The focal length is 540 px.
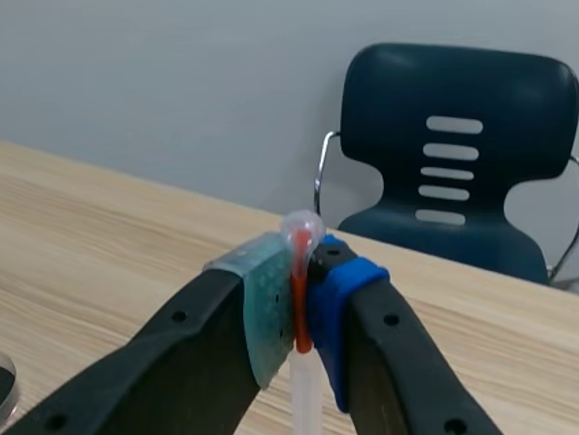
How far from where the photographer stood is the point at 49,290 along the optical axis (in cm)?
44.2

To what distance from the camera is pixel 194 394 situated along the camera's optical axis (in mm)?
85

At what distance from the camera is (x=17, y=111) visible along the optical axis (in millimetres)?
1092

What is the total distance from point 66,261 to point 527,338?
38.4 cm

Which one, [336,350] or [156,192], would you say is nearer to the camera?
[336,350]

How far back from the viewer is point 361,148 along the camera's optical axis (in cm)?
103.5

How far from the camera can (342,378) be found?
0.336 ft

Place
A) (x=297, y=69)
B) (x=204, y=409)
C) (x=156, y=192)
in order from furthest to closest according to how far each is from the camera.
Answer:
(x=297, y=69)
(x=156, y=192)
(x=204, y=409)

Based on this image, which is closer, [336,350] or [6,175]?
[336,350]

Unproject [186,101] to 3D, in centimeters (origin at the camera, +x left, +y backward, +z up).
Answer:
(19.8, -108.4, 22.4)

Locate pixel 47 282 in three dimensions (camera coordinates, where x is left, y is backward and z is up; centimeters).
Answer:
(19.4, -45.2, -5.3)

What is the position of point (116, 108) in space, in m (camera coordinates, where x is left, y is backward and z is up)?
(0.331, -1.091, 0.209)

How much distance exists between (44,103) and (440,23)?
2.530 ft

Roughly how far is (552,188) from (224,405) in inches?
43.99

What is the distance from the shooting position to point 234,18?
3.320ft

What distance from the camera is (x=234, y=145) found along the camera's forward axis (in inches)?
44.30

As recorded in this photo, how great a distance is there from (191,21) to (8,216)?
0.591 m

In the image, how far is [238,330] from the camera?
0.098 meters

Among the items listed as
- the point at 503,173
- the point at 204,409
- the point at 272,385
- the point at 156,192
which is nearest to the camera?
the point at 204,409

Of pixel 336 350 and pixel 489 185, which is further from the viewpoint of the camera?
pixel 489 185

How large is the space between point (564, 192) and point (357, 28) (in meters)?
0.540

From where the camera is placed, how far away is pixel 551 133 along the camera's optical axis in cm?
90.0

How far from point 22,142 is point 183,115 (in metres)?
0.322
